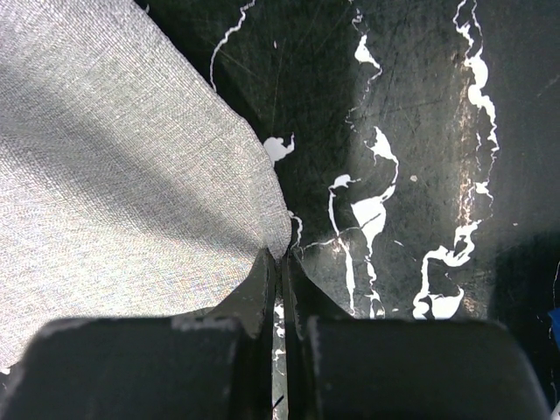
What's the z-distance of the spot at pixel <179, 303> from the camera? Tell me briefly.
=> Looks like 15.9 centimeters.
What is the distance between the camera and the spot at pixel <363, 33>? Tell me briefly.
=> It's 11.6 centimeters away.
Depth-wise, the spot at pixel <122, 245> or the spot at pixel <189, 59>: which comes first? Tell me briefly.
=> The spot at pixel <189, 59>, it seems.
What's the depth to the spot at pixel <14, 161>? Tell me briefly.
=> Roughly 12.7 centimeters from the viewpoint.
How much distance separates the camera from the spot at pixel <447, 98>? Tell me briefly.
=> The spot at pixel <447, 98> sits about 12.4 centimeters away.
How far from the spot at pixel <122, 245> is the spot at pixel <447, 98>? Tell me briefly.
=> They're about 14.2 centimeters apart.
